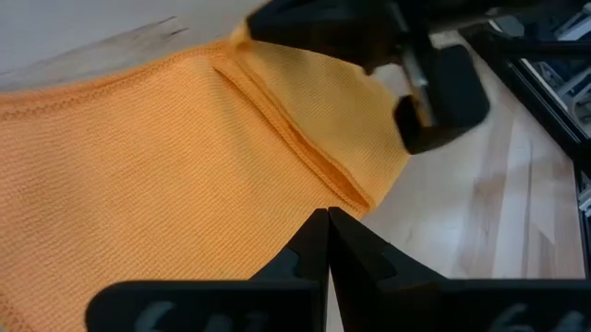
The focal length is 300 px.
From the viewpoint of this photo, the spot at pixel column 206, row 187 is 15.3cm away.
Measured from the camera, the closer of the spot at pixel column 495, row 177 and the spot at pixel column 59, row 116 is the spot at pixel column 59, row 116.
The estimated depth of the spot at pixel column 574, row 127 from the camera is 47.6cm.
Measured from the camera, the spot at pixel column 6, row 141 is 12.1cm away.
The spot at pixel column 445, row 241 sits 23.4cm from the camera.
